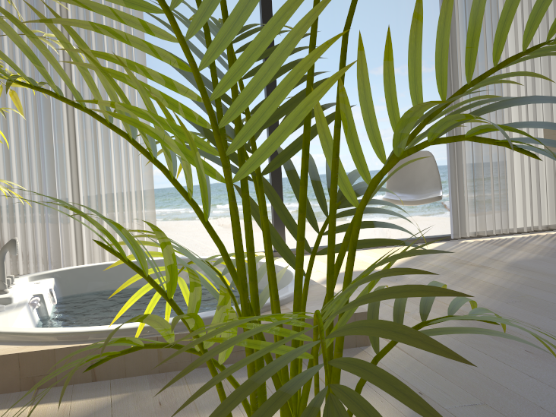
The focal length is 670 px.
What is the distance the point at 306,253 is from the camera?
15.3 ft

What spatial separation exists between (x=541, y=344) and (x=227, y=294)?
2.01m

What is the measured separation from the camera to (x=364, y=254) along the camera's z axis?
453 cm

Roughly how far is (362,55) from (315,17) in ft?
0.38

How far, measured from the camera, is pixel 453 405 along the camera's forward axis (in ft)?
6.15

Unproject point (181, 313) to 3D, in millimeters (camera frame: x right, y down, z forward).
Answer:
(-107, 115, 746)

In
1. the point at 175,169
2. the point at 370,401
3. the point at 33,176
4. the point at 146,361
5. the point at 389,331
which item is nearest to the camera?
the point at 389,331

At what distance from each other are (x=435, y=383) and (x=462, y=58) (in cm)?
327

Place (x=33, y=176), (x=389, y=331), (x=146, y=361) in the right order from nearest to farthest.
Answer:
(x=389, y=331) < (x=146, y=361) < (x=33, y=176)

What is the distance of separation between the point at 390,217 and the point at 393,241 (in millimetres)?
14414

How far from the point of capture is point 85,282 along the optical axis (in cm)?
366

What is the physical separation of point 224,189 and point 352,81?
3.74m

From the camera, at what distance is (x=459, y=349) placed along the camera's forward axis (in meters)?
2.37

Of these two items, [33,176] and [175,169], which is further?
[33,176]

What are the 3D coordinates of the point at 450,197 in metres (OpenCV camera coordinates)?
(1.22, -0.08, 4.79)

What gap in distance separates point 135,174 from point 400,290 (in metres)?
3.86

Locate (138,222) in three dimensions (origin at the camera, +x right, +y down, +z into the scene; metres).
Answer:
(-0.89, 0.09, 4.30)

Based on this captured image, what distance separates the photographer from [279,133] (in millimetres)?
707

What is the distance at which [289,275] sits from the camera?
3.18 metres

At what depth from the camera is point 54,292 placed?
11.1 feet

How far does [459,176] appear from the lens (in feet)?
15.9

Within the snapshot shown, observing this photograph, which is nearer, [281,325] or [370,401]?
[281,325]
